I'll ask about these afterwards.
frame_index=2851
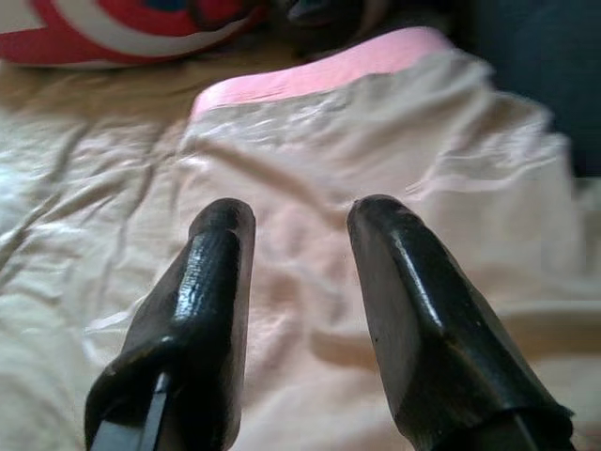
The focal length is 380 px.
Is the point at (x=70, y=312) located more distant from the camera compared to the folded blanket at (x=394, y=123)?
Yep.
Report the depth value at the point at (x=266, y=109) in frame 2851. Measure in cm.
43 centimeters, roughly.
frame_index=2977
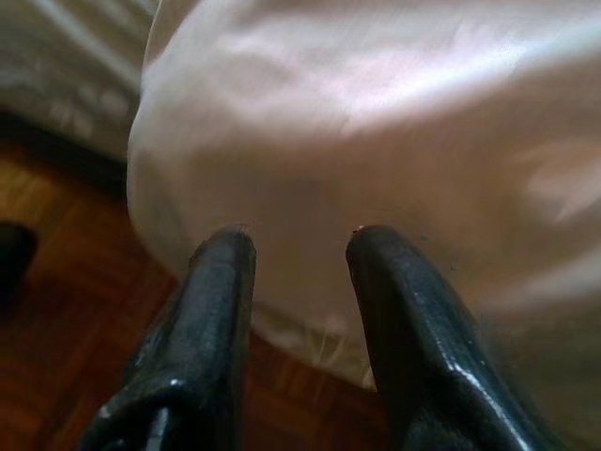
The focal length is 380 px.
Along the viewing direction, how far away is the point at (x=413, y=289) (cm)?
It's roughly 7 centimeters from the lens.
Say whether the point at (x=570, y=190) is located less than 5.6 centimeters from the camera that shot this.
Nope.
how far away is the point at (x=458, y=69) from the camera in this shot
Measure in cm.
That's 10 centimeters.
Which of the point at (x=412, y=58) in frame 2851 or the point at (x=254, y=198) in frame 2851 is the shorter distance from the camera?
That would be the point at (x=254, y=198) in frame 2851.
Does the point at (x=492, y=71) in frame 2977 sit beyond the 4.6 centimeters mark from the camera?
Yep.
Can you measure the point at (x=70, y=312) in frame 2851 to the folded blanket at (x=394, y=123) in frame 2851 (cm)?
Looks like 41 centimeters.
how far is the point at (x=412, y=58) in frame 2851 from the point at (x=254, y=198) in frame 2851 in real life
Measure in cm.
Just about 26 centimeters.
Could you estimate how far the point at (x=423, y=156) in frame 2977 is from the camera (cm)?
It's 11 centimeters away.
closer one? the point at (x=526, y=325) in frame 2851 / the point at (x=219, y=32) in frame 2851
Looks like the point at (x=526, y=325) in frame 2851.
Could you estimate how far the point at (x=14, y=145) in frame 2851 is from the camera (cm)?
Approximately 64 centimeters.
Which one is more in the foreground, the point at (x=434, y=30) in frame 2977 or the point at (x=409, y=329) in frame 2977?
The point at (x=409, y=329) in frame 2977 is nearer.
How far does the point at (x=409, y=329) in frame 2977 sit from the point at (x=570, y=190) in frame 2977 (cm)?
7 centimeters or so.
